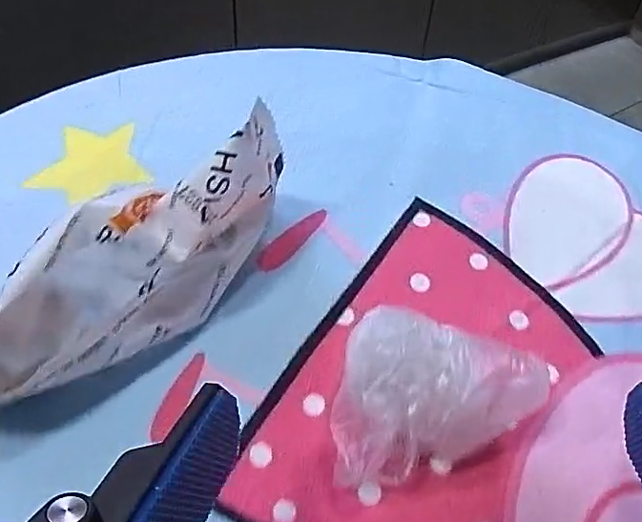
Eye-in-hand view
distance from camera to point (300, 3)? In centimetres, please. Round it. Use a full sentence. Along the camera's viewing axis, point (300, 3) is 73 centimetres out.
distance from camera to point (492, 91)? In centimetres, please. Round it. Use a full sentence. Along the camera's viewing axis, point (492, 91) is 25 centimetres out.
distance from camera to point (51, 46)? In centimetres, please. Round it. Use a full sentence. Along the camera's viewing axis, point (51, 46) is 58 centimetres out.
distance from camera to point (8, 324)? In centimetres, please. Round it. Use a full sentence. Along the camera's viewing axis, point (8, 324) is 14 centimetres out.
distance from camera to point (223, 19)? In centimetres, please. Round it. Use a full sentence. Along the camera's viewing axis, point (223, 19) is 69 centimetres out.
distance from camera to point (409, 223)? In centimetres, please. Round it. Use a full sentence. Along the camera's viewing axis, point (409, 223) is 20 centimetres out.
